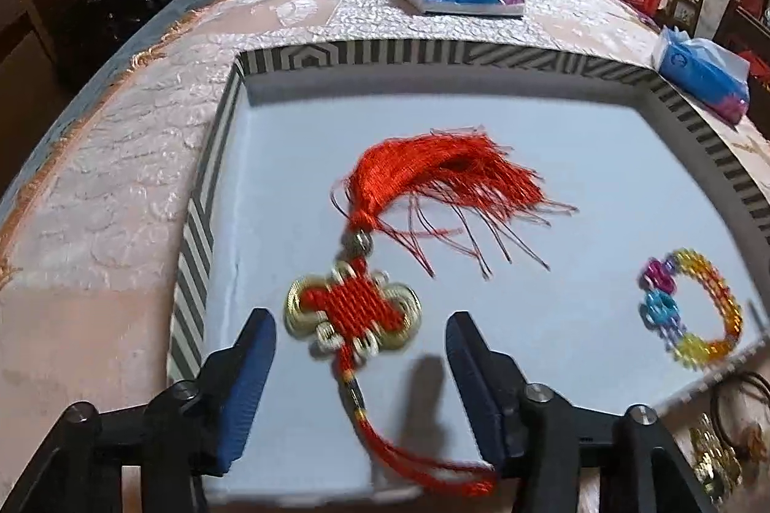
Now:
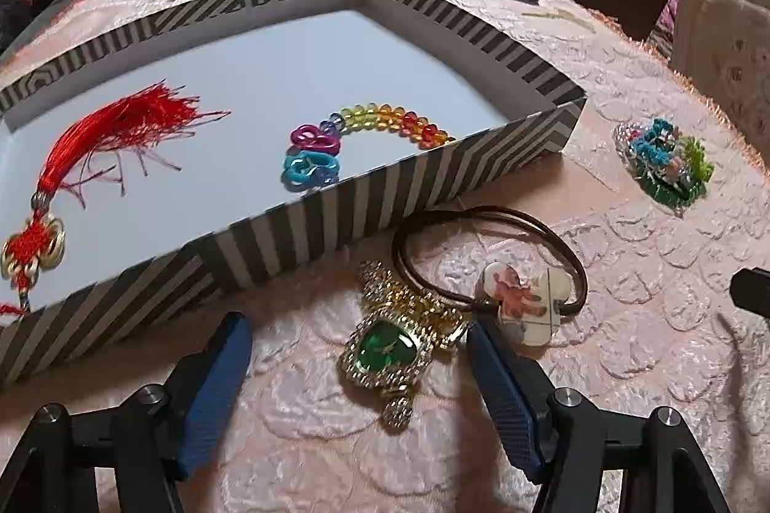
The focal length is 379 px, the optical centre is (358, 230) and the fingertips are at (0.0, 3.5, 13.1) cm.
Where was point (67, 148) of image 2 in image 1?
[391, 178]
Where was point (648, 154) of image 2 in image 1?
out of view
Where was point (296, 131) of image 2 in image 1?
[647, 262]
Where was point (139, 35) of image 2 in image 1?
[449, 56]
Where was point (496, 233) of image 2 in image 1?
[751, 394]
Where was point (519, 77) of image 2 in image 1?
[764, 239]
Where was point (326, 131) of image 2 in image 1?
[671, 272]
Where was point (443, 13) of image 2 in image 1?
[715, 147]
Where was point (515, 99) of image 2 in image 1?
[758, 261]
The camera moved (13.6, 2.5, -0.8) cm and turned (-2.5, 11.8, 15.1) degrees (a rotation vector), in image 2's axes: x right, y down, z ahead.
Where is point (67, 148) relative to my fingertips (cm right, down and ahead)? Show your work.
In image 1: (391, 178)
Lens distortion: too large to triangulate
Estimated depth ≈ 16.5 cm
Right of the camera ≈ -16.6 cm
Down from the camera ≈ -4.7 cm
Offset = (right, down, depth) - fingertips = (-16.6, -4.7, 16.5) - (0.0, 3.5, 13.1) = (-16.6, -8.2, 3.4) cm
Would closing now pinch that exact spot? no
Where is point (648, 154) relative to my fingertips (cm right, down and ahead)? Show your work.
In image 1: out of view, so can't triangulate
Estimated depth ≈ 17.0 cm
Right of the camera ≈ 16.9 cm
Down from the camera ≈ -4.4 cm
Offset = (right, down, depth) - fingertips = (16.9, -4.4, 17.0) - (0.0, 3.5, 13.1) = (16.9, -7.9, 3.9) cm
Would closing now pinch that exact spot? no
